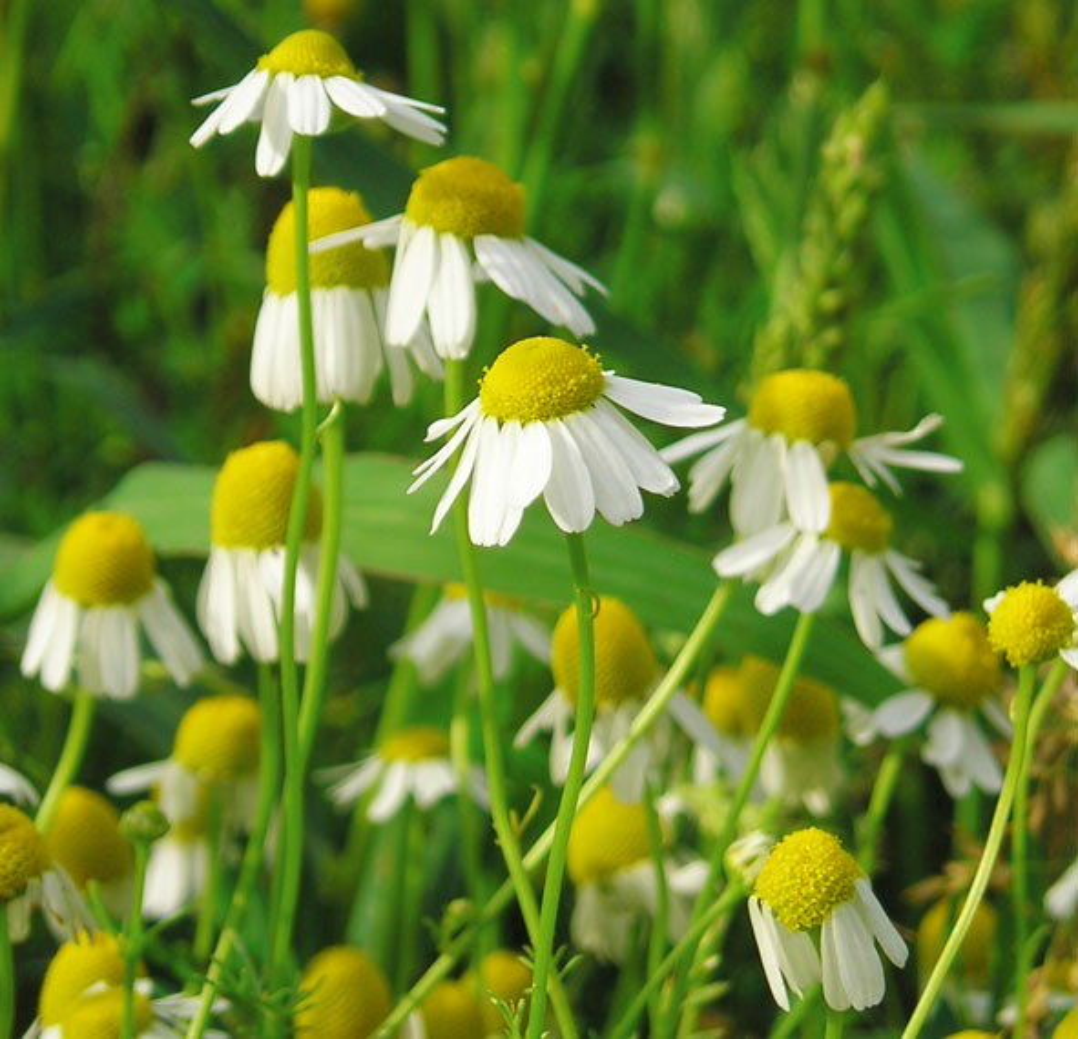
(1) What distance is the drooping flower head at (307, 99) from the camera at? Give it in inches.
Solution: 6.9 inches
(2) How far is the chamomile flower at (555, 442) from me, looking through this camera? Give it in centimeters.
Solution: 16.3 centimeters
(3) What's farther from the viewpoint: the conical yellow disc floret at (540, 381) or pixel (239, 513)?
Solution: pixel (239, 513)
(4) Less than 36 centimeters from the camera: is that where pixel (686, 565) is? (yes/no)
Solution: yes
